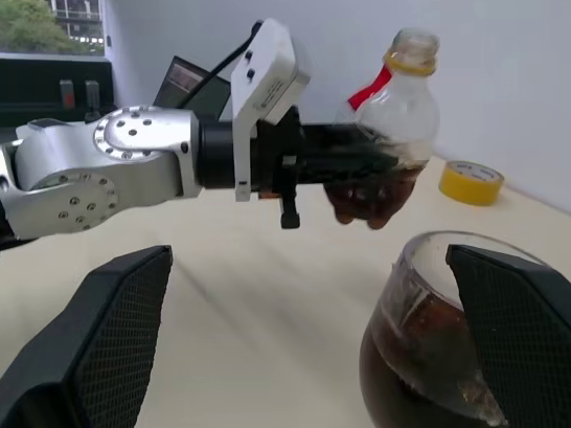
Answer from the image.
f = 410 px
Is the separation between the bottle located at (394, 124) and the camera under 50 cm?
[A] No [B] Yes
[B] Yes
